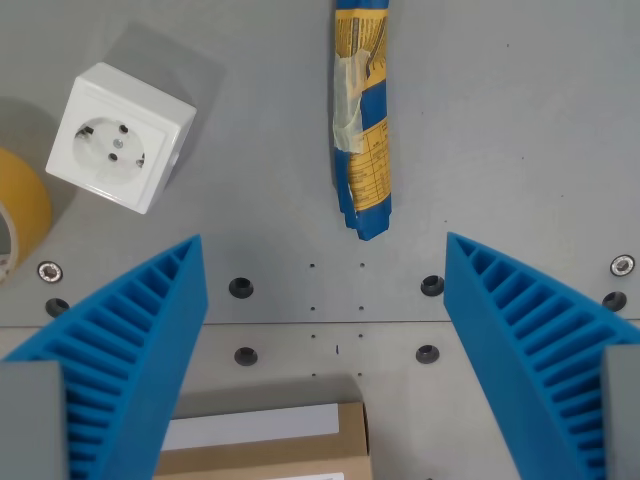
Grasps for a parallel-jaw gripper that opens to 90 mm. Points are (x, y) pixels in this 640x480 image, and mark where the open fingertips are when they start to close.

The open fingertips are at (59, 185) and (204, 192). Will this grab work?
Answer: No

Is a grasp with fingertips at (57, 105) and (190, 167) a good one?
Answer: Yes

